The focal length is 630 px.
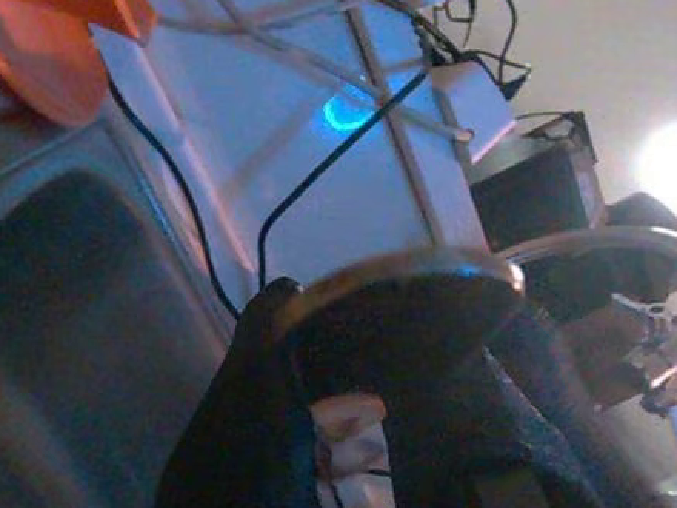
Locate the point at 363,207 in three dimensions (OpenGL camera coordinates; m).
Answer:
(0.020, 0.039, -0.527)

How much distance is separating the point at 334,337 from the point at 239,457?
0.055 ft

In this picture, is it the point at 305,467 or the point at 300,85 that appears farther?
the point at 300,85

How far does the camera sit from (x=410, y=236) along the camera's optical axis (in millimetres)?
540

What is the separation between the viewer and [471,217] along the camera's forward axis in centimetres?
53.3

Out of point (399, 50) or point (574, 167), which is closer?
point (399, 50)

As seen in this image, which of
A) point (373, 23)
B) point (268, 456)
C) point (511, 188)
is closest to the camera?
point (268, 456)

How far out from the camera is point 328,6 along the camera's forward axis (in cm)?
46.4

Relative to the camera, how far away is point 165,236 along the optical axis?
0.44m

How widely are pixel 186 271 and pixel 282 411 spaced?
41.3 cm

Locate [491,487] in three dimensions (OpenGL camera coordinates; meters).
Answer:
(0.015, -0.023, -0.062)

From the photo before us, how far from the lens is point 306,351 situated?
2.88 inches

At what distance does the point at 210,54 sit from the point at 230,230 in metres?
0.14

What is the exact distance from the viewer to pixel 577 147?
68.2 centimetres

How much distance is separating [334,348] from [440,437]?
15 millimetres

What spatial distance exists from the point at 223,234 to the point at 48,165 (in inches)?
10.99

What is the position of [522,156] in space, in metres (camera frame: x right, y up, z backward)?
(0.188, 0.100, -0.662)

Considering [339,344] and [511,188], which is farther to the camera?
[511,188]

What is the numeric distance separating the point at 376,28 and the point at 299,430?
44.8cm

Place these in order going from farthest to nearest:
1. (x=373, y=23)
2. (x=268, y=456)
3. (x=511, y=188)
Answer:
(x=511, y=188)
(x=373, y=23)
(x=268, y=456)

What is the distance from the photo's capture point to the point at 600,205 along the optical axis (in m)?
0.68

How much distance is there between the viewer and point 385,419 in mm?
77

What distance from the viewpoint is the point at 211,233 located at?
49.5 centimetres
